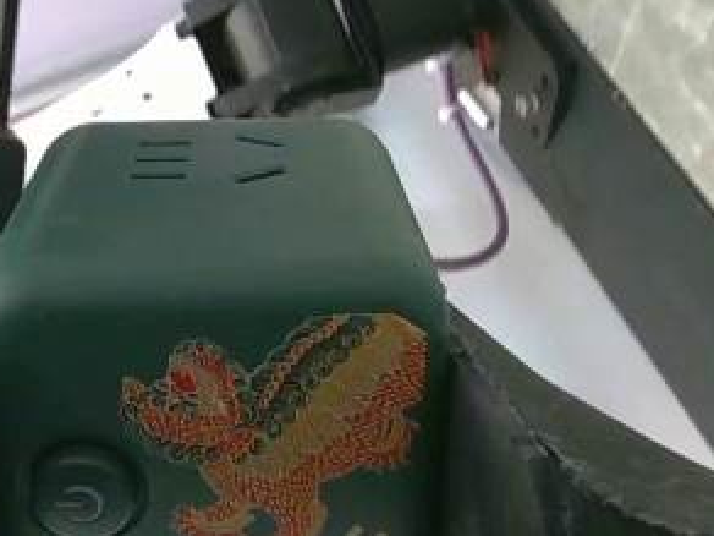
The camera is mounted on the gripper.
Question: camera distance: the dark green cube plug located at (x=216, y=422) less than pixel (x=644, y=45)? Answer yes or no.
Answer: yes

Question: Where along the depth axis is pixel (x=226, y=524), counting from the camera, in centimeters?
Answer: Roughly 11.5 centimeters from the viewpoint.

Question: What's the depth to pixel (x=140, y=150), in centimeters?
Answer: 13.9 centimeters or so.

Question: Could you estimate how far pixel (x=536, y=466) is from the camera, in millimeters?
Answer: The camera is 83 millimeters from pixel (x=536, y=466).

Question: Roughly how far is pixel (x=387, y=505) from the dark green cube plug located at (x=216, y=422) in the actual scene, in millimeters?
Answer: 22 millimeters or so.

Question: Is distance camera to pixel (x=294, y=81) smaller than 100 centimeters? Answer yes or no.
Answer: yes

